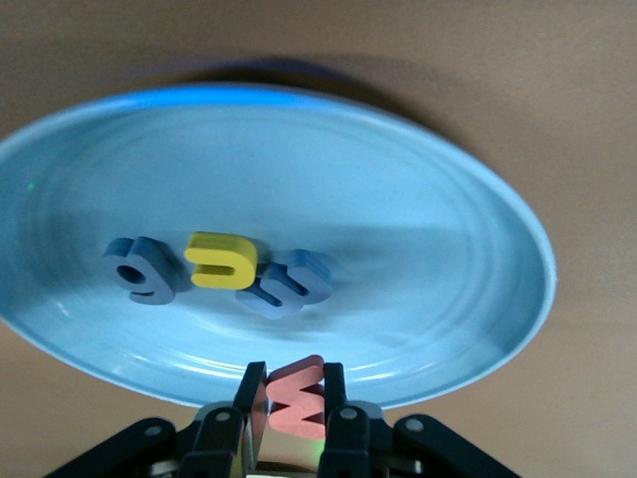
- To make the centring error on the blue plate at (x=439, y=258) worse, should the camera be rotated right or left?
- left
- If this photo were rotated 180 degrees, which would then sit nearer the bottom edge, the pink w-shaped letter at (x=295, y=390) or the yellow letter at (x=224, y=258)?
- the yellow letter
